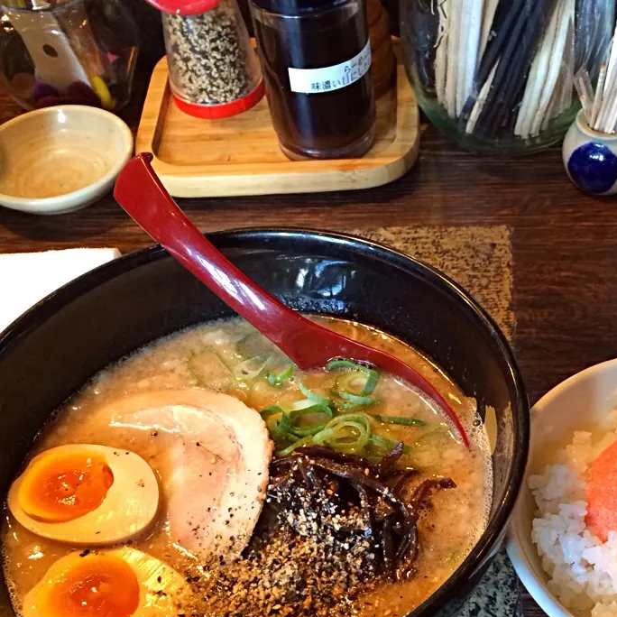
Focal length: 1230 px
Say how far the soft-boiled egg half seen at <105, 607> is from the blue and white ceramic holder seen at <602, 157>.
Approximately 33.0 cm
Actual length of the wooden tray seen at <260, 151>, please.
Approximately 15.0 cm
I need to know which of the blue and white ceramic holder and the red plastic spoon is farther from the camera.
The blue and white ceramic holder
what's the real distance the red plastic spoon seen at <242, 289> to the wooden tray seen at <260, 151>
Approximately 18.1 cm
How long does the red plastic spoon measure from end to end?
Approximately 18.0 cm
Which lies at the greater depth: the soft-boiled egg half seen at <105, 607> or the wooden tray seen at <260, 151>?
The wooden tray
